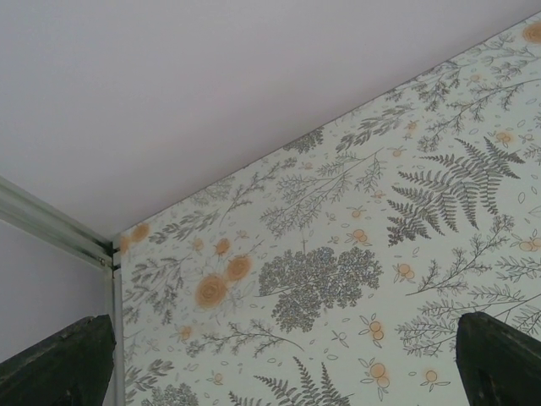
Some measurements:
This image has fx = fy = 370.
(1) Along the gripper's pointing direction, would the floral cloth at (442, 209) lie beyond a 20 inches advance?
Solution: no
(2) On which side, left or right, of the fingers is the floral cloth at (442, 209)? Tell me briefly.
Solution: Right for the floral cloth at (442, 209).
